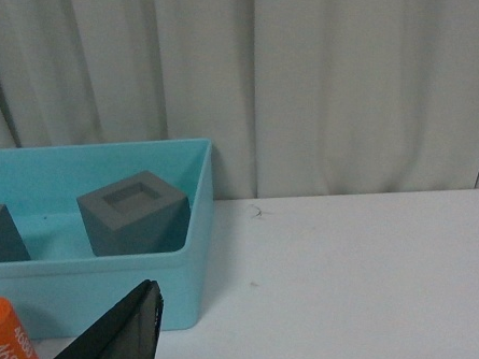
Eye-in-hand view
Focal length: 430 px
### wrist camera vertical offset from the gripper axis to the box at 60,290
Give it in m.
0.195 down

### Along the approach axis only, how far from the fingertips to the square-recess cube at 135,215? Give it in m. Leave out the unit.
0.294

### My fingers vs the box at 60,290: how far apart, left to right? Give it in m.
0.202 left

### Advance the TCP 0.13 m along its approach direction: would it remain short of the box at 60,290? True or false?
true

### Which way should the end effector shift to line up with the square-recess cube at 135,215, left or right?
left

